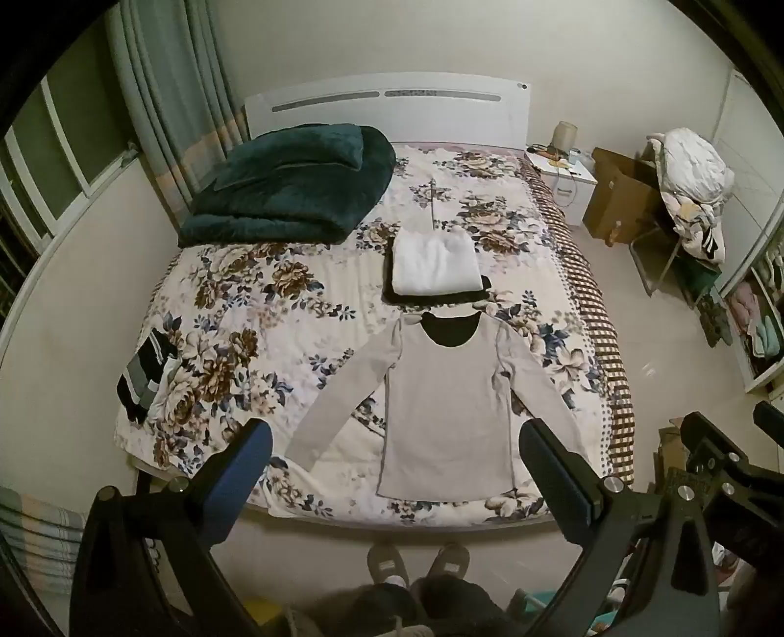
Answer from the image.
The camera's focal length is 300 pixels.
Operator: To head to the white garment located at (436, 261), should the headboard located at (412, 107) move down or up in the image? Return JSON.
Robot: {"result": "down"}
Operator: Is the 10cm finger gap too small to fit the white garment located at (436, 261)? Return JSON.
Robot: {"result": true}
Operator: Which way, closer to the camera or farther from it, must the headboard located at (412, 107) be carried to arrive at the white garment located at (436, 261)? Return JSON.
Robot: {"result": "closer"}
